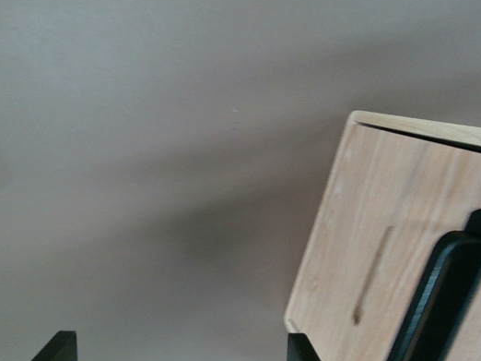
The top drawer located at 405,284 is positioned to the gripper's right.
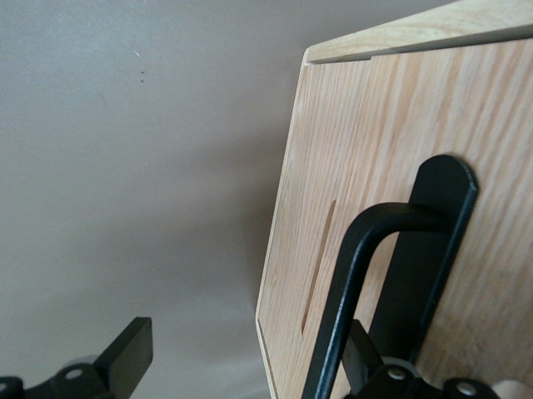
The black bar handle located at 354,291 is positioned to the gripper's right.
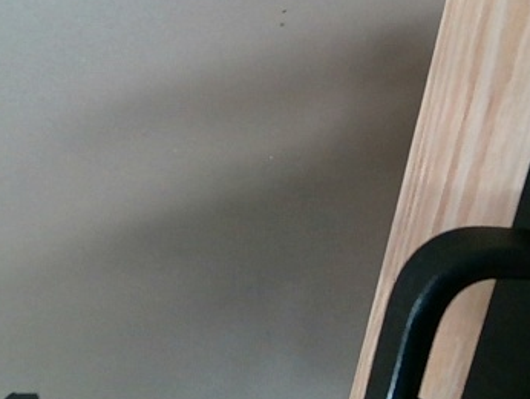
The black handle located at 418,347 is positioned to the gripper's right.
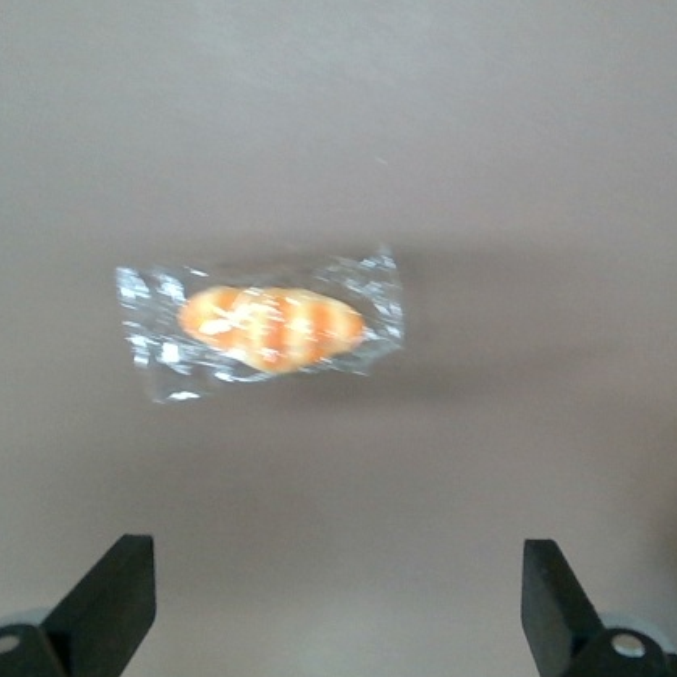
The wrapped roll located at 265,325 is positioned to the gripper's left.
